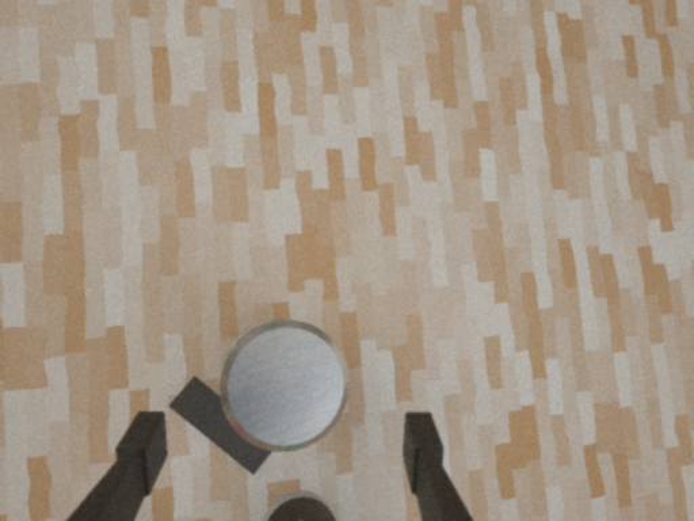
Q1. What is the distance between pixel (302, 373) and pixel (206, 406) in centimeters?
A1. about 13 centimetres

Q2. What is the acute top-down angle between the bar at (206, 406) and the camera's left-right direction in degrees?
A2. about 40°

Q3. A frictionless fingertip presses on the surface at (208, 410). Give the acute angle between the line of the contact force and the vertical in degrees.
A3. about 0°

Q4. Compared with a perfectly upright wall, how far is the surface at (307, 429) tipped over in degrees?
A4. about 90°

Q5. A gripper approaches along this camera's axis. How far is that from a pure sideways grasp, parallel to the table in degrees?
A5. about 77°

